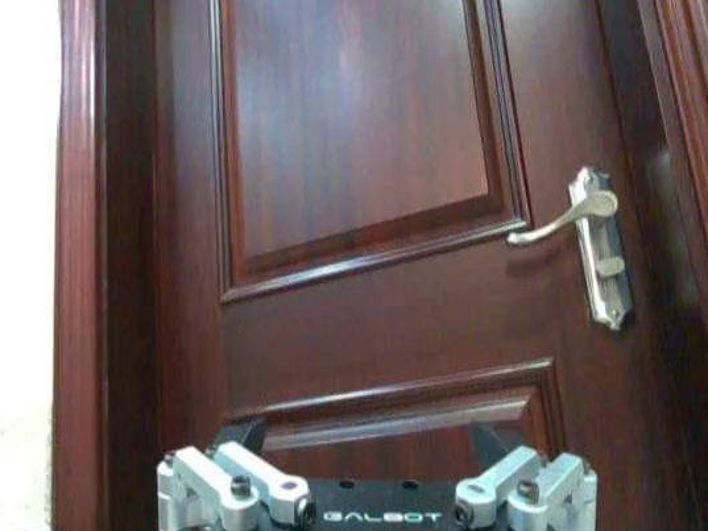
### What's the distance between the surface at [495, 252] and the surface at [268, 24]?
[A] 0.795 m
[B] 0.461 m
B

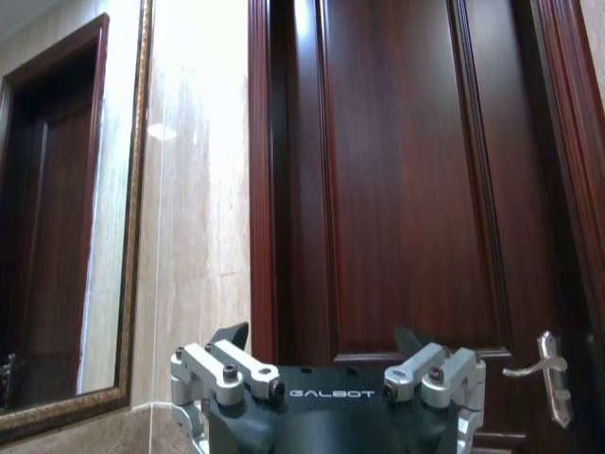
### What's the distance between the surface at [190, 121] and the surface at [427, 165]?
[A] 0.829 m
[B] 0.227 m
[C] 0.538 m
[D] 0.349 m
A

